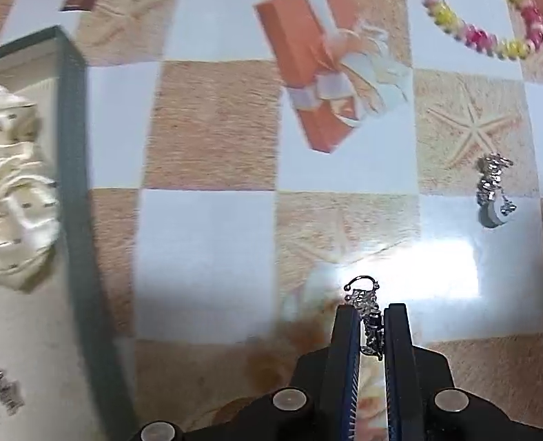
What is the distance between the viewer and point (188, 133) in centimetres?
19.6

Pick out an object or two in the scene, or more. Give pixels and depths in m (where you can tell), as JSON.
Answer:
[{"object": "pink-and-yellow beaded bracelet", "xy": [482, 20]}, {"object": "grey-rimmed tray", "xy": [76, 178], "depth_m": 0.178}, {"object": "worktop", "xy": [210, 130], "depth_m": 0.195}, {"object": "small silver chain", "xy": [366, 316]}, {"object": "cream dotted scrunchie", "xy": [0, 196]}]

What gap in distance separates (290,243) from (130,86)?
0.11 m

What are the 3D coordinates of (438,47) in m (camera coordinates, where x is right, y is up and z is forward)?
(0.084, 0.092, 0.197)

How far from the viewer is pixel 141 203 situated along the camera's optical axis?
0.19m

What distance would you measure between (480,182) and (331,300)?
3.49 inches

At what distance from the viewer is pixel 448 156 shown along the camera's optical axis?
18.5cm

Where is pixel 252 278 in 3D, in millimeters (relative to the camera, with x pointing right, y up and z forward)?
(-8, -24, 181)

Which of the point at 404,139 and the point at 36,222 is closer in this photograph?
the point at 36,222

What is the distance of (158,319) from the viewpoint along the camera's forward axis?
180 millimetres

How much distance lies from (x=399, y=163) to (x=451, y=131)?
32 millimetres

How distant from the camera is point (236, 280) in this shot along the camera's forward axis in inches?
7.14

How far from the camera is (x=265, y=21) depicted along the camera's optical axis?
0.674 ft

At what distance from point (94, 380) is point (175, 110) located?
0.412 feet

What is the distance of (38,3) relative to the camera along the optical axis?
0.717ft

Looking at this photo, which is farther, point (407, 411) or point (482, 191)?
point (482, 191)

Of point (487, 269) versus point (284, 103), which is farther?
point (284, 103)

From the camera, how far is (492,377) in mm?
164
